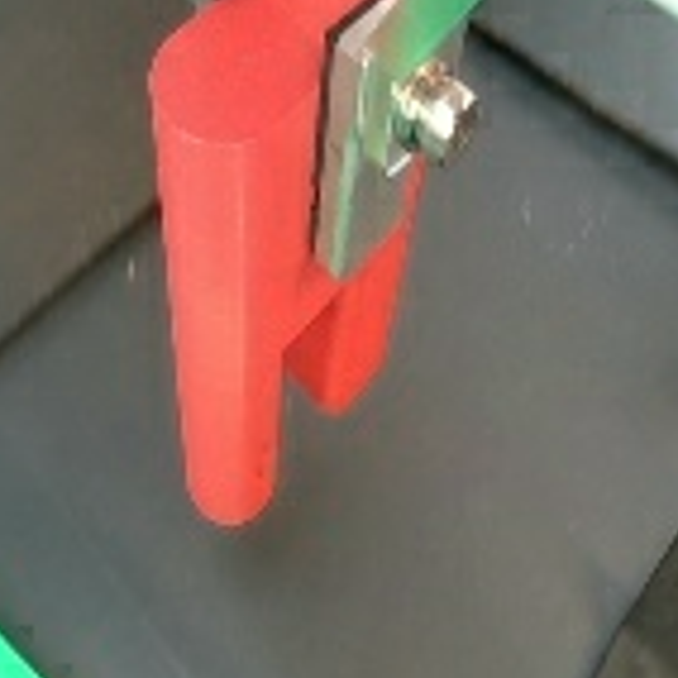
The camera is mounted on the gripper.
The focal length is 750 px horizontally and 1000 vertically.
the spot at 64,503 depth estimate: 25.0 cm
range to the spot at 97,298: 28.9 cm
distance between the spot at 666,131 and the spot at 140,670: 26.3 cm
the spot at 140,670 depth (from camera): 22.8 cm
